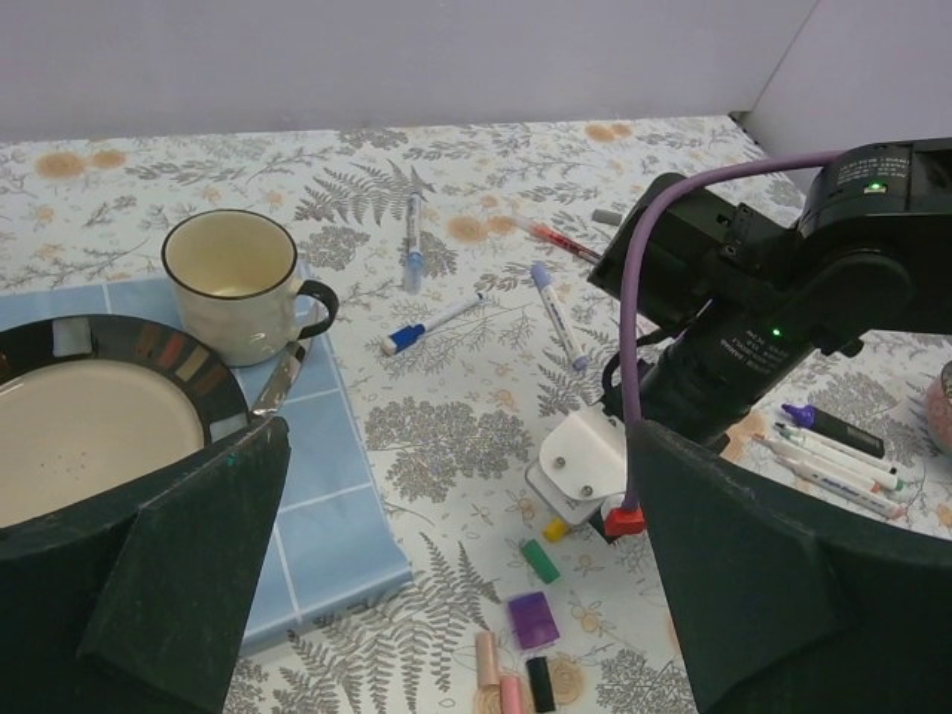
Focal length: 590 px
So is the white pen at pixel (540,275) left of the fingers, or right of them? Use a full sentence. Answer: Relative to the gripper, the white pen at pixel (540,275) is on the right.
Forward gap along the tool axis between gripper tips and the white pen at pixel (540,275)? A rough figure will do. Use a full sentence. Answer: The forward distance from the fingertips along the tool axis to the white pen at pixel (540,275) is 35 cm.
